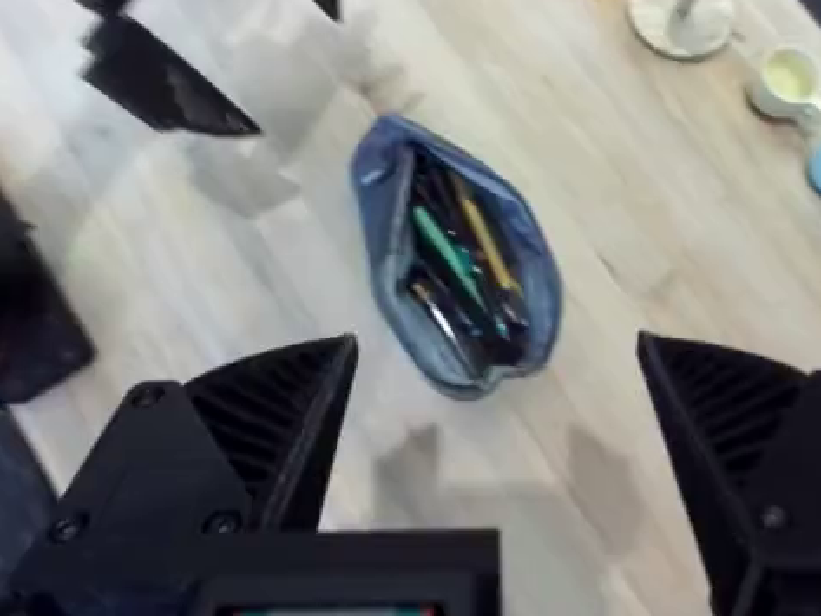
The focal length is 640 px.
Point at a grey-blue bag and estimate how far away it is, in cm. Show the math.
Pixel: (384, 163)
Edge pixels: (384, 117), (514, 376)
Size in the image = √((514 - 384)² + (376 - 117)²) = 290 px
True size ≈ 21.8 cm
Distance from the camera = focal length · true size / size in the image = 640 · 21.8 / 290 = 48.1 cm
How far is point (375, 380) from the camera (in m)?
0.50
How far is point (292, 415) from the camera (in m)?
0.14
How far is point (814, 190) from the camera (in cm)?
56.7
